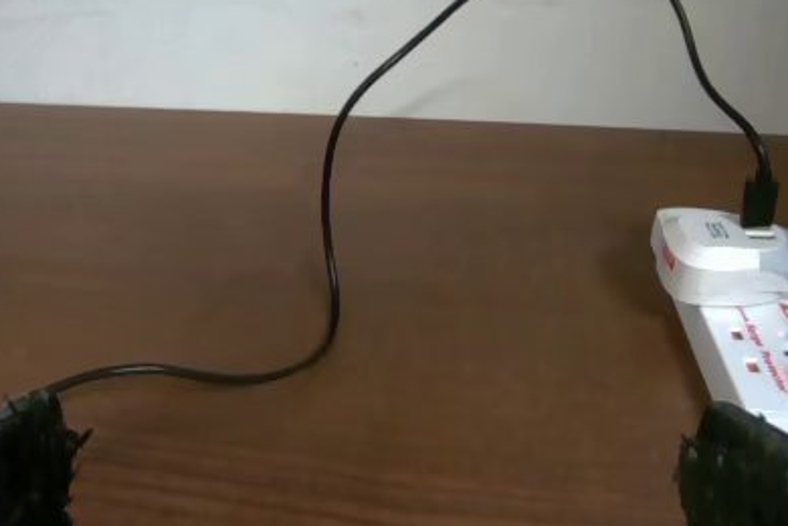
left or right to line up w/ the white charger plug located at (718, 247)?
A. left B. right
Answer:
B. right
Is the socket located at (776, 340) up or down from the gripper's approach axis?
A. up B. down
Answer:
B. down
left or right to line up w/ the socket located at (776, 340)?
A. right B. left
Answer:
A. right
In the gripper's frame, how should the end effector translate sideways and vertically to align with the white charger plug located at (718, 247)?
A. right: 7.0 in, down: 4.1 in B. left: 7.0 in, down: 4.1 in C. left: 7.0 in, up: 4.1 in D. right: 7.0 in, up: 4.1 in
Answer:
A. right: 7.0 in, down: 4.1 in
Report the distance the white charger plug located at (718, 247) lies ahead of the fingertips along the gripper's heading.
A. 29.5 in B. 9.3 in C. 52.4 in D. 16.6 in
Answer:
B. 9.3 in
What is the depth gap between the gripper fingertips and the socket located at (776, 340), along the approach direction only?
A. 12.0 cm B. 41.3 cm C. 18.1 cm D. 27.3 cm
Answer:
C. 18.1 cm
